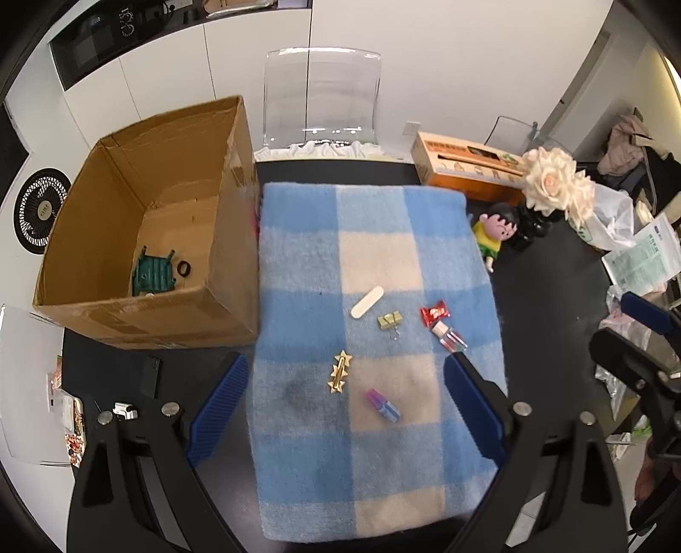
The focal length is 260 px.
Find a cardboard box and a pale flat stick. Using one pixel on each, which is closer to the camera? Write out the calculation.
Cardboard box: pixel (230, 272), depth ≈ 22.4 cm
Pale flat stick: pixel (367, 301), depth ≈ 37.7 cm
Compare the depths: 22.4 < 37.7
Closer to the camera: cardboard box
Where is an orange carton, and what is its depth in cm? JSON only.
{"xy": [468, 170], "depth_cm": 48.1}
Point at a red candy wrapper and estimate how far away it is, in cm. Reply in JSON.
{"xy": [435, 313], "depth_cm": 37.5}
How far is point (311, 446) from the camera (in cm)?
29.4
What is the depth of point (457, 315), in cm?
38.7
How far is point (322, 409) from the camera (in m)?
0.318
